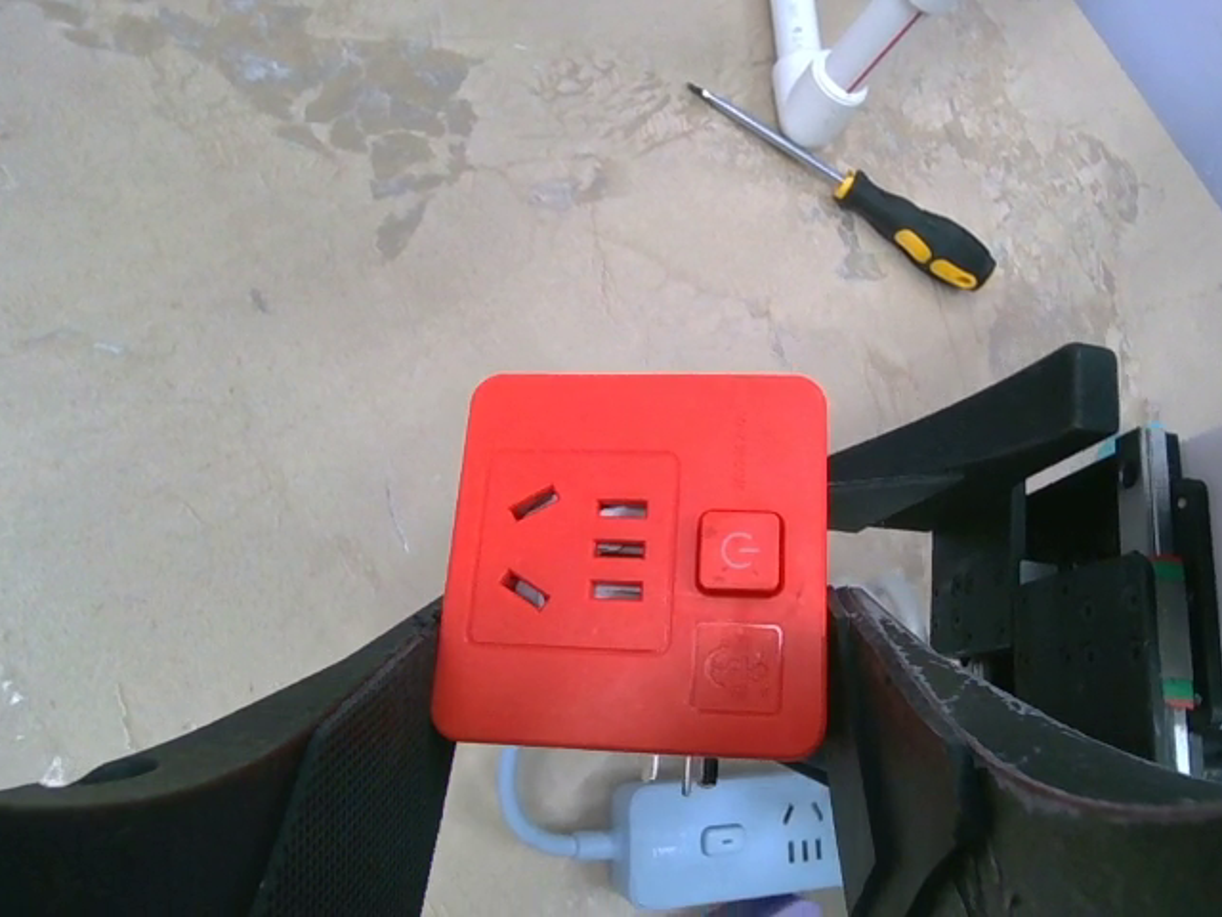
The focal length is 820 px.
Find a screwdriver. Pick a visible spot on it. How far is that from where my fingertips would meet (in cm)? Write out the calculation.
Where the fingertips would meet: at (653, 600), depth ~ 14.8 cm
Screwdriver: at (925, 234), depth ~ 45.4 cm
Ahead = object depth - fingertip depth = 45.4 - 14.8 = 30.6 cm
Right of the fingertips ~ 13.4 cm
Down from the fingertips ~ -15.3 cm
Straight-line distance = sqrt(ahead**2 + right**2 + down**2) = sqrt(30.6**2 + 13.4**2 + (-15.3)**2) = 36.7 cm
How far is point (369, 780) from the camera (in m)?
0.093
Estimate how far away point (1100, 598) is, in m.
0.172
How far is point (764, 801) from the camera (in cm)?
32.1
